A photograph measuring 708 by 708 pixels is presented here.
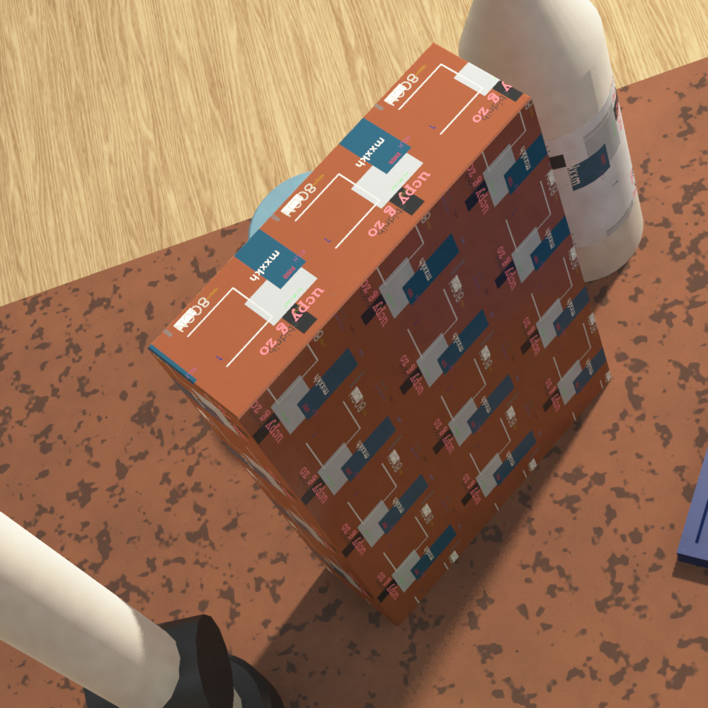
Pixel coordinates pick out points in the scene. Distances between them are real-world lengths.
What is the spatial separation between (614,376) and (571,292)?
11.7 centimetres

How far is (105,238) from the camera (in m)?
1.888

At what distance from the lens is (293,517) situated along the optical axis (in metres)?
0.824

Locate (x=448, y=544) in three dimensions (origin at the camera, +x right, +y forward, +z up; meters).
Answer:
(0.053, 0.887, -0.106)

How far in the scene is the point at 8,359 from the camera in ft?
3.469

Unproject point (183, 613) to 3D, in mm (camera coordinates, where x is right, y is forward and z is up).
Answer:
(-100, 937, -152)

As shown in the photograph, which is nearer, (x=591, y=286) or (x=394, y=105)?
(x=394, y=105)

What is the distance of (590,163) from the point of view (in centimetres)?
86.8

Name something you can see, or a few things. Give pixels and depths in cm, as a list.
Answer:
- box (400,333): 72.3 cm

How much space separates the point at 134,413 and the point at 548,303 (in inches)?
12.34

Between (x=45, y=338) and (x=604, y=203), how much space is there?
0.386 metres

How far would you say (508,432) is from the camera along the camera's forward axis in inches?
34.13

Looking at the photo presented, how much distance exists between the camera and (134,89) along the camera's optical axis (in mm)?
1985

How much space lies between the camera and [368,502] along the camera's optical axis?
31.05 inches

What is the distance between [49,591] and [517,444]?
1.058ft

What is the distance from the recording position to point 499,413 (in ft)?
2.774

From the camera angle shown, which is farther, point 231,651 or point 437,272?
point 231,651

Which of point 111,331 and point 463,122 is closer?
point 463,122
